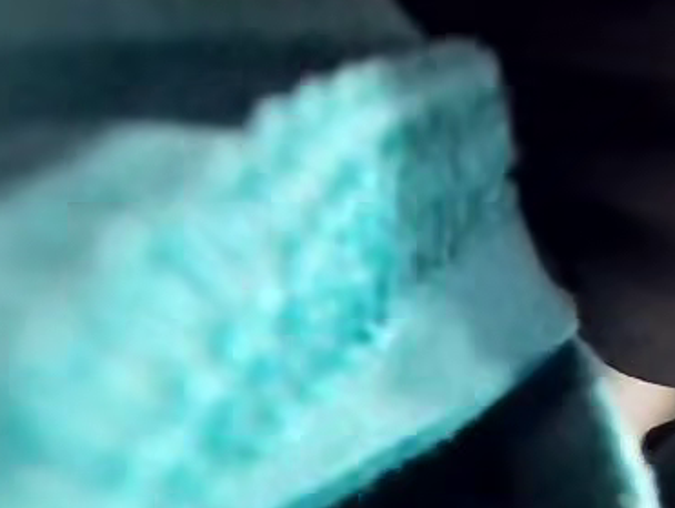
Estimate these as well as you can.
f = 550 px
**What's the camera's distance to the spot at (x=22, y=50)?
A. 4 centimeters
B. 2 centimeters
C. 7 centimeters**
C

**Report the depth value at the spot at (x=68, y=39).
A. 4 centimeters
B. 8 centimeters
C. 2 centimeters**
B

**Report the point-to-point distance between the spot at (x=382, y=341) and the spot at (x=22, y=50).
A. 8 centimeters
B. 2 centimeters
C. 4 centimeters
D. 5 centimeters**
D

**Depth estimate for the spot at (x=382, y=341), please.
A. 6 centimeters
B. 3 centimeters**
A

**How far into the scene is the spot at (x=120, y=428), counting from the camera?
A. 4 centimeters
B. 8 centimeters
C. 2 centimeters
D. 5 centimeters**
D

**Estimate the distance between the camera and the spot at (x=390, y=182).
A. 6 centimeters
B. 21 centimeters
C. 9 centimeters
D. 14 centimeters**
A

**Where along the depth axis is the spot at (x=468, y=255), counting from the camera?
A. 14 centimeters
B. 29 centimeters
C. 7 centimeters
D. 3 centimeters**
C

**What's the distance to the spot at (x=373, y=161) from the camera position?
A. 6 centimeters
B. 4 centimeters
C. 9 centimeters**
A

